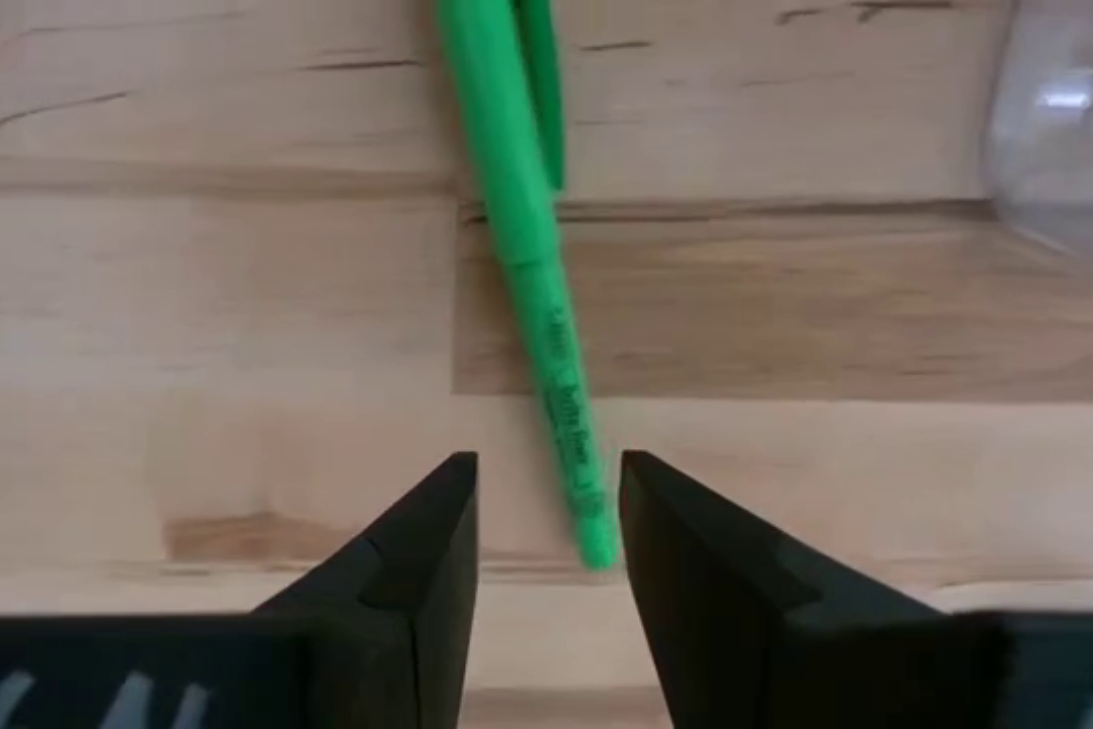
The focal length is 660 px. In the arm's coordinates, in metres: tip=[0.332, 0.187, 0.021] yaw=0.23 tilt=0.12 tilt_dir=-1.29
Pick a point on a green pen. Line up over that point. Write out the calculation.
Green pen: pixel (502, 47)
Spot straight below the gripper: (546, 408)
Error right in the picture ≈ -0.010 m
Error up in the picture ≈ 0.063 m
Picture right, in the arm's axes = (cos(yaw), sin(yaw)) = (cos(0.23), sin(0.23)) = (0.974, 0.228)
Picture up, in the arm's axes = (-sin(yaw), cos(yaw)) = (-0.228, 0.974)
Move = error right * picture right + error up * picture up = -0.010 * (0.974, 0.228) + 0.063 * (-0.228, 0.974) = (-0.024, 0.059) m
New position = tip + move = (0.332, 0.187) + (-0.024, 0.059) = (0.308, 0.246) m
Length of the move = sqrt((-0.024)^2 + 0.059^2) = 0.064 m
Lined up before moving (within 0.02 m)? 0.064 >= 0.02, so no
